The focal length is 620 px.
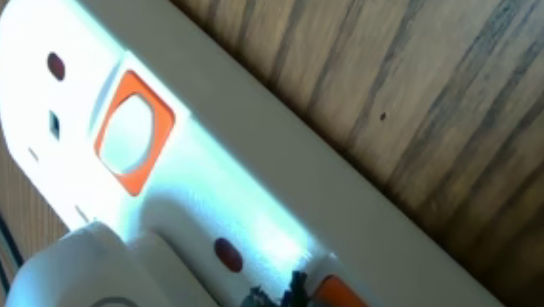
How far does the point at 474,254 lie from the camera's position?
0.336 feet

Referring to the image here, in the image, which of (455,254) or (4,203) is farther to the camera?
(4,203)

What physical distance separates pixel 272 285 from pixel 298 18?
0.046 meters

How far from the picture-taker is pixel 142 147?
0.393 feet

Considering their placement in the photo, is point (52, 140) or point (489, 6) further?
point (52, 140)

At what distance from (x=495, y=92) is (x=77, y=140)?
0.284 ft

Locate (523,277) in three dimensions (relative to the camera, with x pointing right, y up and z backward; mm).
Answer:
(40, -19, -97)

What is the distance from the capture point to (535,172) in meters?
0.087

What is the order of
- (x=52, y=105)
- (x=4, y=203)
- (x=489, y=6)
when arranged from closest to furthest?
(x=489, y=6), (x=52, y=105), (x=4, y=203)

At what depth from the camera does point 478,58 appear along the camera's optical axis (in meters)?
0.086

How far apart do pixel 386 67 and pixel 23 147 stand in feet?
0.343

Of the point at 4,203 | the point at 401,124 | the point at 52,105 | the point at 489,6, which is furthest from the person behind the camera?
the point at 4,203

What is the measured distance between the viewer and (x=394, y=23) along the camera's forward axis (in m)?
0.093

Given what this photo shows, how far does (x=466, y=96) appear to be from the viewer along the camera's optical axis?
0.090m

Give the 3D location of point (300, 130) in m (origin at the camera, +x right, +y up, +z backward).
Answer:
(0.005, 0.004, -0.115)

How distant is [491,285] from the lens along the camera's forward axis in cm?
10.3

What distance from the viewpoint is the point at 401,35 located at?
3.67 inches

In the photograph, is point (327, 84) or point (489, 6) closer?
point (489, 6)

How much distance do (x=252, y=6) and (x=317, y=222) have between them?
1.65 inches

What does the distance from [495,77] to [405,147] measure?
2.3cm

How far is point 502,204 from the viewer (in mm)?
94

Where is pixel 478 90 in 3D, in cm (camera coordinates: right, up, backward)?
(3.0, 0.9, -8.8)
